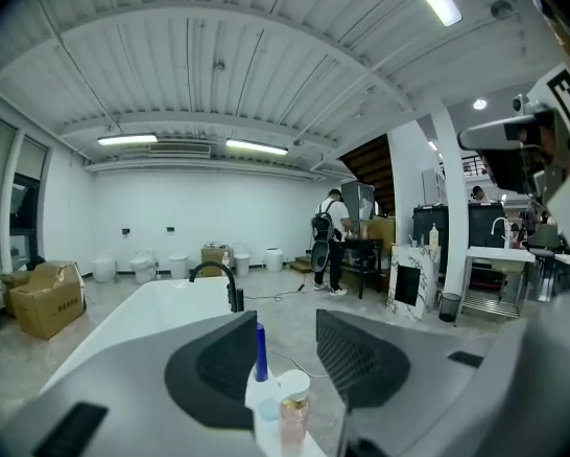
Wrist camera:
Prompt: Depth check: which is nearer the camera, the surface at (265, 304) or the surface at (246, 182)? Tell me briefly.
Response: Should be the surface at (265, 304).

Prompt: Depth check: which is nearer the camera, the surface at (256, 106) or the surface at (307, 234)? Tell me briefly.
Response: Should be the surface at (256, 106).

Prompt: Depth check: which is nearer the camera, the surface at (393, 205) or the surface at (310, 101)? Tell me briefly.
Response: Should be the surface at (310, 101).

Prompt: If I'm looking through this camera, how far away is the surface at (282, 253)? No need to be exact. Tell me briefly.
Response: 12 ft, roughly.

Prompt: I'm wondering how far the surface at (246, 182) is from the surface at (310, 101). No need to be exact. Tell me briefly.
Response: Just about 8 ft.

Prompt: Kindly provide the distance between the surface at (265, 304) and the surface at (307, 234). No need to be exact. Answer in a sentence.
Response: The distance is about 9 ft.

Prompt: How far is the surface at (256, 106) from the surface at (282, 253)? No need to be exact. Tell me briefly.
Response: Roughly 10 ft.

